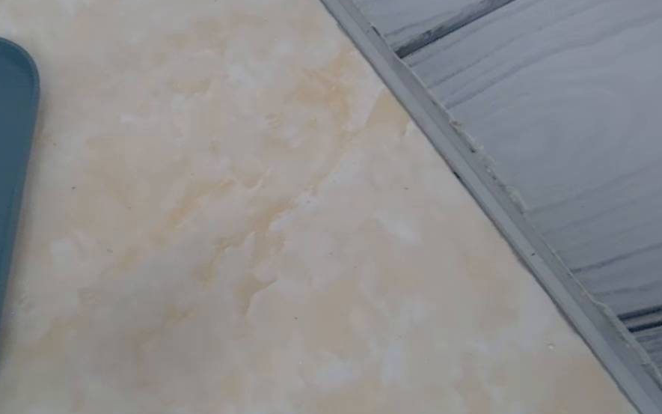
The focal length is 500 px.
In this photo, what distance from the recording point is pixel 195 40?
0.323 meters

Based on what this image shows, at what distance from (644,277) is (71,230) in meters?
0.334

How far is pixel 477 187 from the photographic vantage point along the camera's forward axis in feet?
1.239

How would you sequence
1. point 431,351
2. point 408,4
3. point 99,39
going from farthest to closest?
point 408,4 → point 99,39 → point 431,351

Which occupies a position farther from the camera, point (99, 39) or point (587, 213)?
point (587, 213)

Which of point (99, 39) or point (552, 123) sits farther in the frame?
point (552, 123)

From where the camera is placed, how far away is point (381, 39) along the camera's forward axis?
1.443 feet

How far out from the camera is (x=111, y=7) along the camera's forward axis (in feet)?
1.040

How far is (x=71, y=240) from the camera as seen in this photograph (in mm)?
233

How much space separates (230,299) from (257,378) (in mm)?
38

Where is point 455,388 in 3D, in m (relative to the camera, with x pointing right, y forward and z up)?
(0.056, 0.261, -0.082)

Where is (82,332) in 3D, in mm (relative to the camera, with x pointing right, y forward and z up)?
(-116, 214, -55)

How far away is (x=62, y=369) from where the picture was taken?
8.02 inches

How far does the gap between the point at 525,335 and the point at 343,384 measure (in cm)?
10.1

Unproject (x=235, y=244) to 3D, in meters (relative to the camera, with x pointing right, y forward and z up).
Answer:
(-0.051, 0.262, -0.019)

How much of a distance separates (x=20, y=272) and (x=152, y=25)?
0.581 feet

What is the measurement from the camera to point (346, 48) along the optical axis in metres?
0.357

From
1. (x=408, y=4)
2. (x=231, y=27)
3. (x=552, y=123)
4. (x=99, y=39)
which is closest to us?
(x=99, y=39)

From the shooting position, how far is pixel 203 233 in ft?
0.849

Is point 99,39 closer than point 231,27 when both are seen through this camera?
Yes

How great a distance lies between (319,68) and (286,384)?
0.630 feet

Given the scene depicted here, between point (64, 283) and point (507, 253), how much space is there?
23.9 centimetres

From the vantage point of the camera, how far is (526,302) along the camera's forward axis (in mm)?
298
